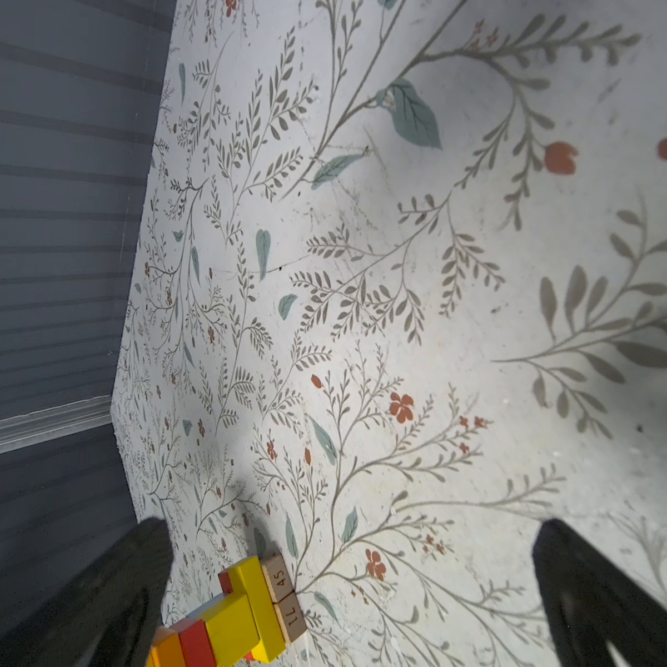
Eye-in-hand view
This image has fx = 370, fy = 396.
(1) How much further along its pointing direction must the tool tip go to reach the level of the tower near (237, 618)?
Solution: Roughly 82 millimetres.
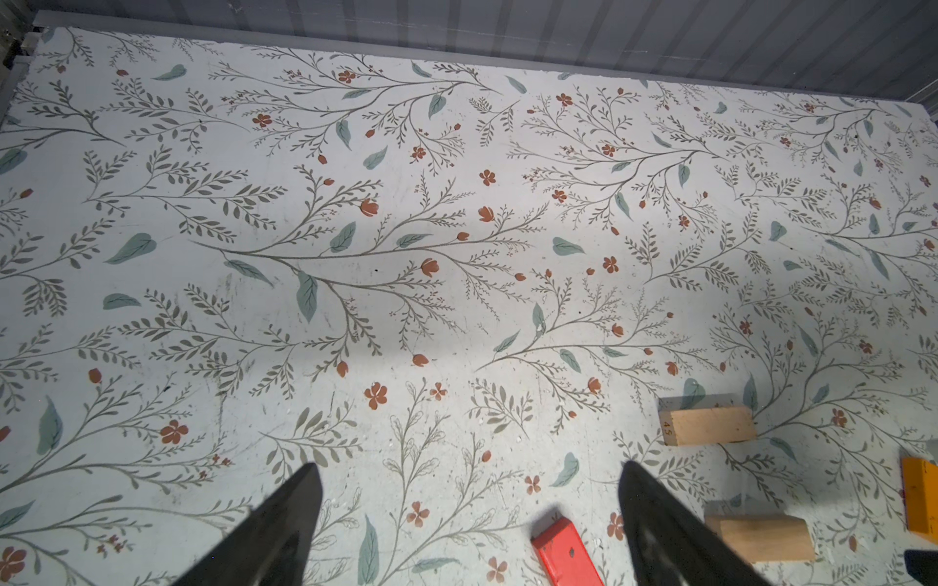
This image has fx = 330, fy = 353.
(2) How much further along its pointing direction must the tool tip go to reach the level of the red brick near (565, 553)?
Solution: Roughly 61 millimetres.
